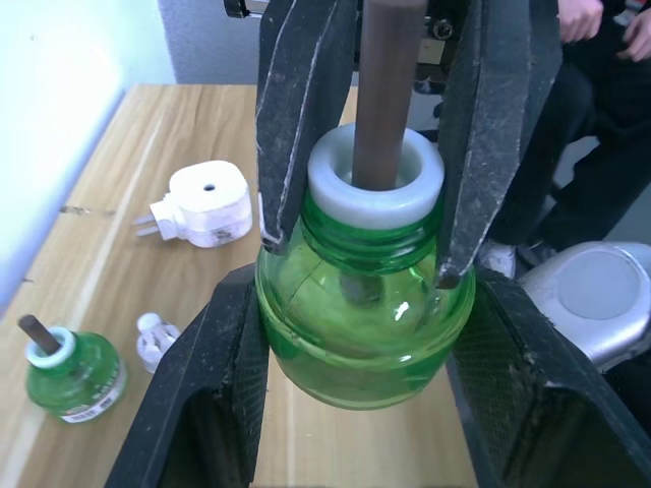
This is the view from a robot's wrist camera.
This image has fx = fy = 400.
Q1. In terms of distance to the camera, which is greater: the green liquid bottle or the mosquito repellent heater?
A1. The mosquito repellent heater

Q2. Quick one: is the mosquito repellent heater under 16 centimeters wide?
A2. Yes

